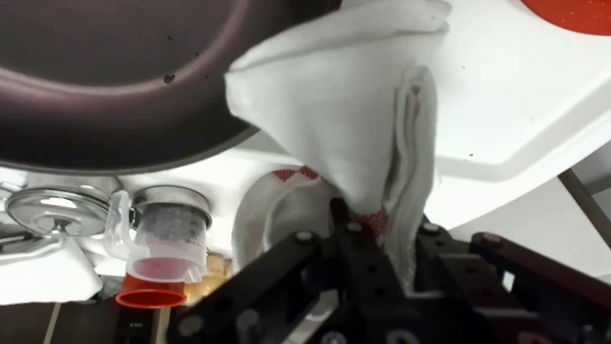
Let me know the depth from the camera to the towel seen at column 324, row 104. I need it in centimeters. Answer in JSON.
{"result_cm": 14.4}
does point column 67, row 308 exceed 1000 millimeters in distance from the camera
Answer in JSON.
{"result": true}
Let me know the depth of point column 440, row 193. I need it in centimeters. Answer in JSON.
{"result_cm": 46.2}
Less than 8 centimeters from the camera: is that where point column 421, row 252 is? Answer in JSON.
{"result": false}
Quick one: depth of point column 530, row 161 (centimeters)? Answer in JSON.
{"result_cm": 39.3}
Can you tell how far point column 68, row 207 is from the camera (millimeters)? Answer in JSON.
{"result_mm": 342}
